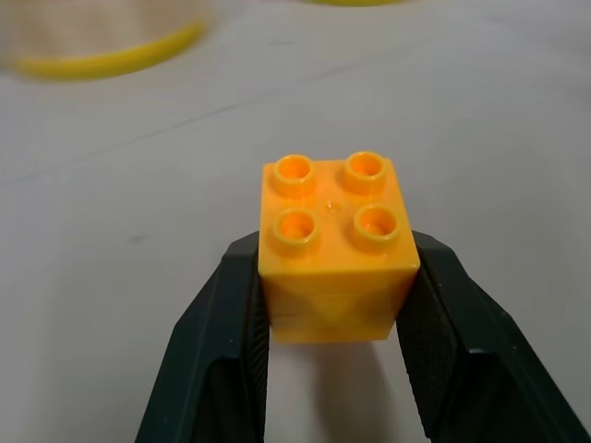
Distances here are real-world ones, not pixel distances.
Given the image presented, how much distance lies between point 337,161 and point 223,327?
0.157ft

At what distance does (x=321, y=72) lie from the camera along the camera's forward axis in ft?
0.850

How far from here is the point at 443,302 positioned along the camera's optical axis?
6.4 cm

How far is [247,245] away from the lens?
82 mm

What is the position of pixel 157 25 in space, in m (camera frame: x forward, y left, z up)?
(0.263, 0.101, 0.145)

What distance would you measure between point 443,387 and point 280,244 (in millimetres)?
39

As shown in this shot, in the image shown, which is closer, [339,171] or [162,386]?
[162,386]

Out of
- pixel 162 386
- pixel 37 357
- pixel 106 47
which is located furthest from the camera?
pixel 106 47

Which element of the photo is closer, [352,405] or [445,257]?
[445,257]

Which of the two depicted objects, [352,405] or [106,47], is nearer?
[352,405]

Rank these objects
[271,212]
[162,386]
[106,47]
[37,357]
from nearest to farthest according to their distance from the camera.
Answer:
[162,386]
[271,212]
[37,357]
[106,47]

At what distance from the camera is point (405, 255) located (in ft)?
0.238

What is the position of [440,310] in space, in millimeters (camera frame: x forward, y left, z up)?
(63, -25, -15)

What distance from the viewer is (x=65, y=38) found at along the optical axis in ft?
0.794

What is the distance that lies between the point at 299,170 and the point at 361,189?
0.60 inches

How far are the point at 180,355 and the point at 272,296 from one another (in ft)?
0.078

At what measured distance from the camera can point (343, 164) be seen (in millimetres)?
88

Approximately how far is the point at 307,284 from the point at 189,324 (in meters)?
0.024

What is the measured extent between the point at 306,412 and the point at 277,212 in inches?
2.25

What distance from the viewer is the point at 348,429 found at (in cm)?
9.5

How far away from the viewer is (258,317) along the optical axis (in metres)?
0.069

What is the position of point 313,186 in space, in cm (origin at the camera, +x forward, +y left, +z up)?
(8.2, -0.4, 0.8)

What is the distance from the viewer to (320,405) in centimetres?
9.9
